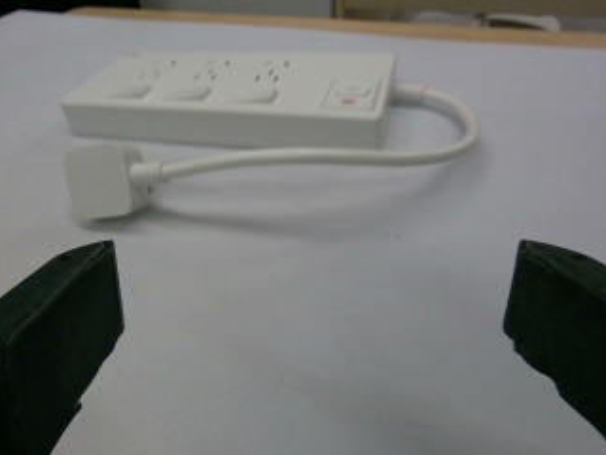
Q: The plug lands on which side, right or left, if the image is flipped top-to-bottom?
A: Left.
Q: After flipping this image so top swaps with bottom, is the plug on the right or left?
A: Left.
